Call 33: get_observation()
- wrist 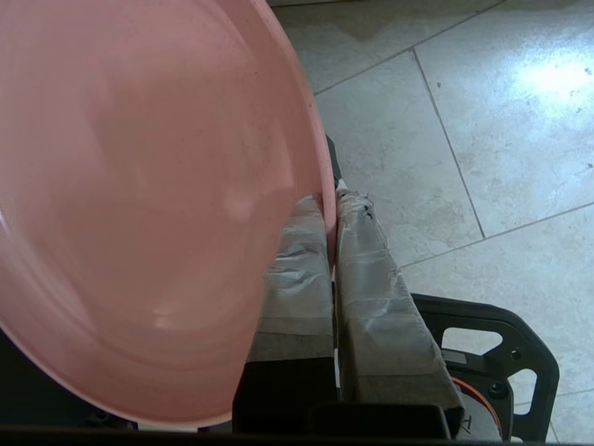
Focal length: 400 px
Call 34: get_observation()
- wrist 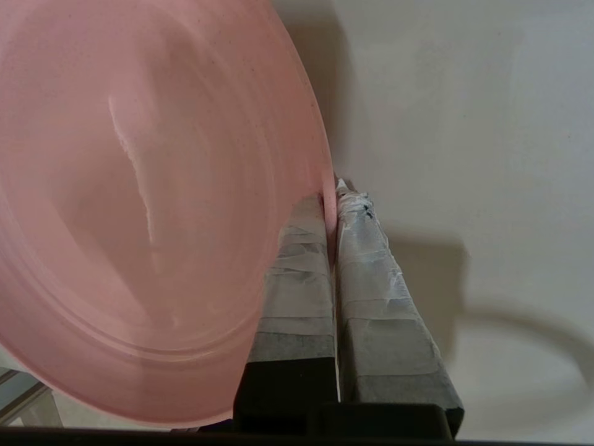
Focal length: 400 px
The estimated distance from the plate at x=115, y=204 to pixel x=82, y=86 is 62 millimeters.
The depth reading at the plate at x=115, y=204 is 218 millimeters.
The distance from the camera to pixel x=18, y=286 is 210 millimeters.
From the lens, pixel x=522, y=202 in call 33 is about 625 millimeters away.
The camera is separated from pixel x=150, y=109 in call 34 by 197 millimeters.
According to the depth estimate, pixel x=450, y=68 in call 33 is 591 millimeters from the camera.
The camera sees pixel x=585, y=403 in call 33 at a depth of 701 millimeters.
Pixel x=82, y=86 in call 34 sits 198 millimeters from the camera.
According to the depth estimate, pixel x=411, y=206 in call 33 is 662 millimeters from the camera.
